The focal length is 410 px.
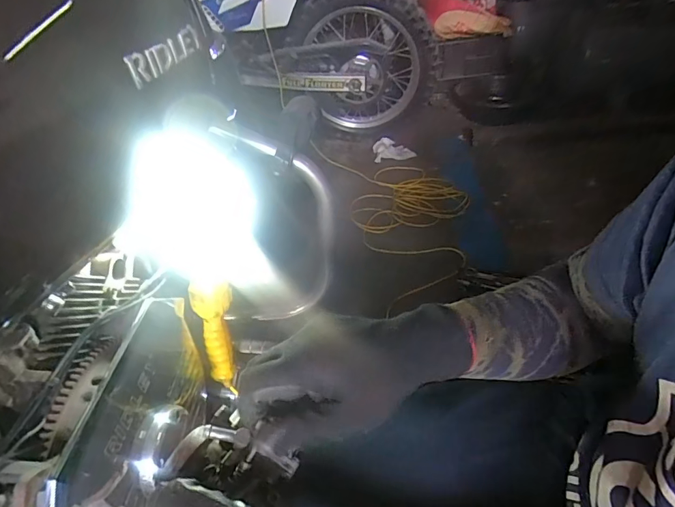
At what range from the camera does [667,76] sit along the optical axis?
1464 mm

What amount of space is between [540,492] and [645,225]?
0.25 metres

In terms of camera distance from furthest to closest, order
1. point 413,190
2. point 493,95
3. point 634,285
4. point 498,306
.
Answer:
point 493,95, point 413,190, point 498,306, point 634,285

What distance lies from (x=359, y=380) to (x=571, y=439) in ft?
0.82

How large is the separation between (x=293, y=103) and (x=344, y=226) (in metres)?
0.73

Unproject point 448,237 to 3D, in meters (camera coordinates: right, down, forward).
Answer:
(0.355, -0.051, 1.313)

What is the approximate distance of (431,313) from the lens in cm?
33.6

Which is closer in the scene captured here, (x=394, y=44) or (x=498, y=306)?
(x=498, y=306)

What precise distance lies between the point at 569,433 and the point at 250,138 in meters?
0.54

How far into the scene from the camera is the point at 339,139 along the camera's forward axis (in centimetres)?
192.1

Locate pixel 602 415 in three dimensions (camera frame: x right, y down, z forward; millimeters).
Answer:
(267, 162, 414)

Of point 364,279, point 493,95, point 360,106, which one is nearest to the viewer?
point 364,279

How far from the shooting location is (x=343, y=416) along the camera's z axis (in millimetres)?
290

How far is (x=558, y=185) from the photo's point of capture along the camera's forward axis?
1.45 metres

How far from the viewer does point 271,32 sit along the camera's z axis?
1506 mm

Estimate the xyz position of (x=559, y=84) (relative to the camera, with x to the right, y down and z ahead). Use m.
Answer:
(0.857, -0.651, 1.587)

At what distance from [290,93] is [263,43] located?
0.21 meters

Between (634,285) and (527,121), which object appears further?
(527,121)

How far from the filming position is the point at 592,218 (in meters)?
1.27

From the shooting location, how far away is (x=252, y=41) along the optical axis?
1611mm

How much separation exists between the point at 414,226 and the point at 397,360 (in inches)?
43.39

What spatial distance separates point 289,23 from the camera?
1.60 m

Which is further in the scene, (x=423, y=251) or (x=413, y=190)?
(x=413, y=190)
